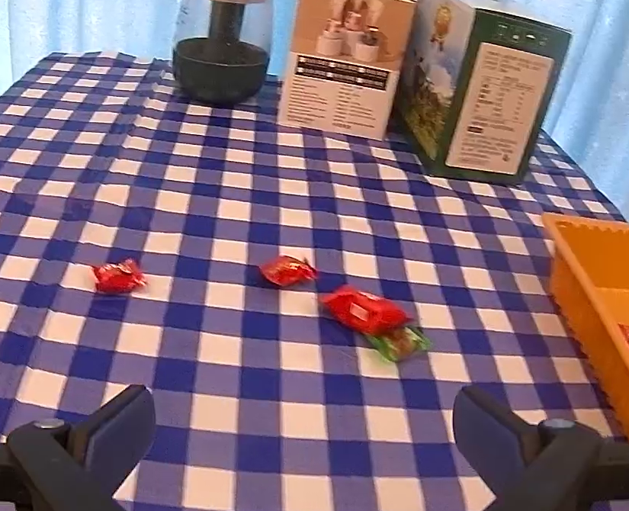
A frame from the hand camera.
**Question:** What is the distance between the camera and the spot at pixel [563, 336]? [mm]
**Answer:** I'd estimate 463 millimeters.

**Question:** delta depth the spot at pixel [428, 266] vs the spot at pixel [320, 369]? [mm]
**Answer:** About 117 millimeters further away.

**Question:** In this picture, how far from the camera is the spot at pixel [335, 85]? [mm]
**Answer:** About 655 millimeters from the camera.

